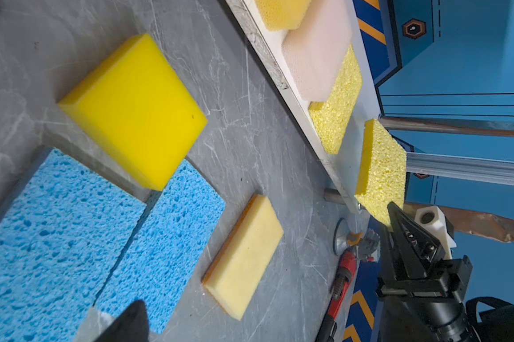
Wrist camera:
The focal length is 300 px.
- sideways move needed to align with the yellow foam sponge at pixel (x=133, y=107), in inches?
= left: 3.5
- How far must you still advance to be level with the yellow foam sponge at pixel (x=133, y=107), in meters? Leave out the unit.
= 0.132
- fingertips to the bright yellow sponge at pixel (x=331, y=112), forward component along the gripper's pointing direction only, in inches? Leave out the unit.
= 10.5
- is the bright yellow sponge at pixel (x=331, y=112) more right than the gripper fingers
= yep
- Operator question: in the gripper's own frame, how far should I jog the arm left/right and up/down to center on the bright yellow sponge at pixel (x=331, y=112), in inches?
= right: 3.2, then down: 1.4
